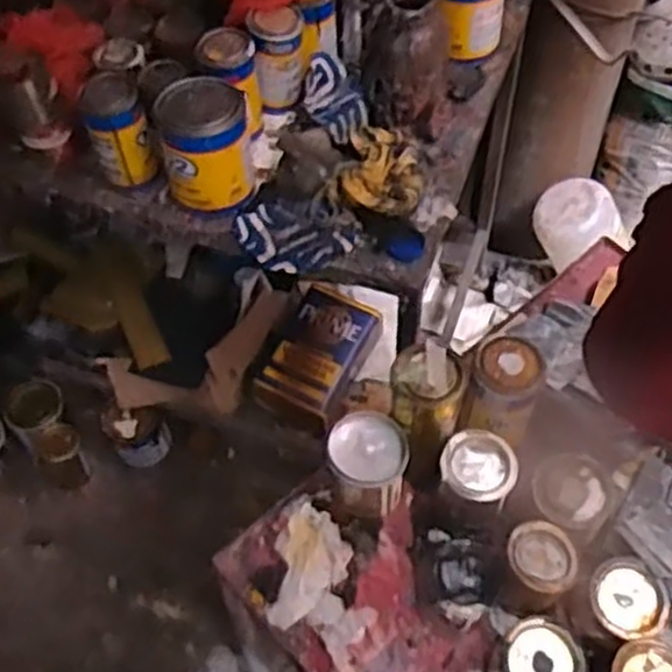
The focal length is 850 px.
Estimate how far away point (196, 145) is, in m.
0.982
